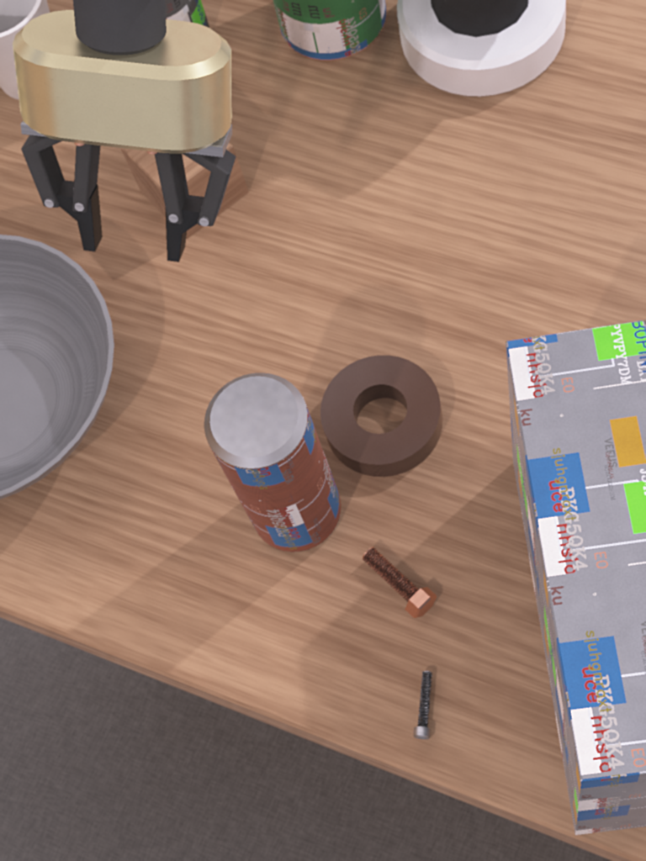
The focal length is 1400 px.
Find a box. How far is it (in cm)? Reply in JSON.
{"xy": [588, 552], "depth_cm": 63.0}
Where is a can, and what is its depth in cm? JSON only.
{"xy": [273, 461], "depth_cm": 69.5}
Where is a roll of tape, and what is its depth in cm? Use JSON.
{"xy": [372, 387], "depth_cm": 83.1}
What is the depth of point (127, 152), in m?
0.885
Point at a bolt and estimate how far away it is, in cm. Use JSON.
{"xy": [424, 708], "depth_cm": 75.9}
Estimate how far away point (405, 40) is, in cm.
92.1
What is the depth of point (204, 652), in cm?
79.7
